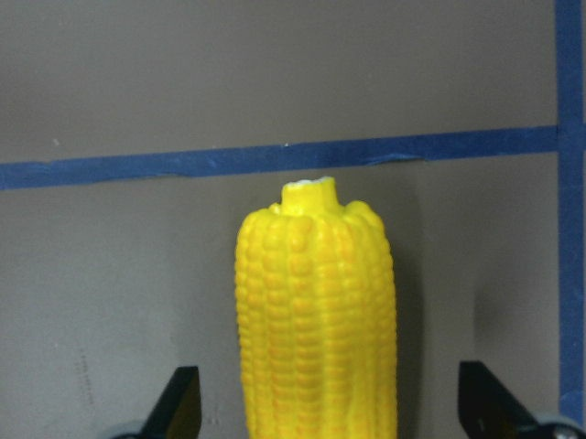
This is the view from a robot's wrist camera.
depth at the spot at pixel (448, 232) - 0.162 metres
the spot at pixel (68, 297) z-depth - 0.163 metres
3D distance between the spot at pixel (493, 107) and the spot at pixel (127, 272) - 0.151 metres
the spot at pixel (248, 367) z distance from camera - 0.134 metres
